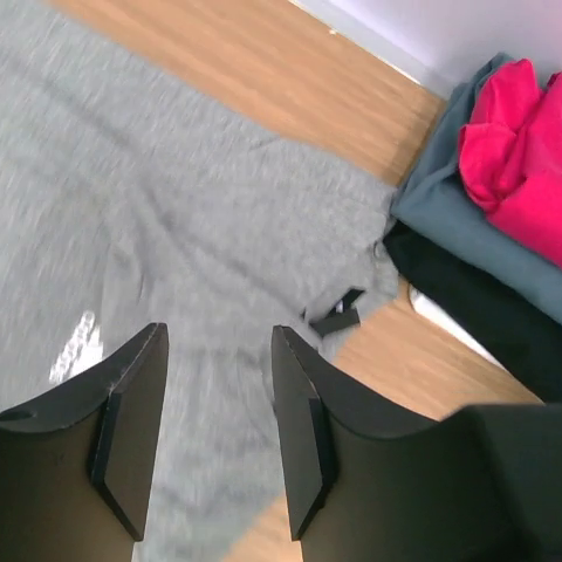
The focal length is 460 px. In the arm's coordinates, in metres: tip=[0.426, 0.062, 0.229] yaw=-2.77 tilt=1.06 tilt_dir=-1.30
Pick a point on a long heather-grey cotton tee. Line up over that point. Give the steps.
Long heather-grey cotton tee: pixel (45, 184)
Going straight down, the gripper lands at: (173, 350)
Offset right in the picture ≈ -0.103 m
Offset up in the picture ≈ 0.125 m
Picture right, in the arm's axes = (cos(yaw), sin(yaw)) = (cos(-2.77), sin(-2.77)) = (-0.932, -0.363)
Picture up, in the arm's axes = (-sin(yaw), cos(yaw)) = (0.363, -0.932)
Move = offset right * picture right + offset up * picture up = -0.103 * (-0.932, -0.363) + 0.125 * (0.363, -0.932) = (0.141, -0.079) m
Goal = tip + move = (0.426, 0.062) + (0.141, -0.079) = (0.567, -0.017) m
Distance to move = sqrt(0.141^2 + (-0.079)^2) = 0.162 m
Lined up before moving (within 0.02 m)? 0.162 >= 0.02, so no
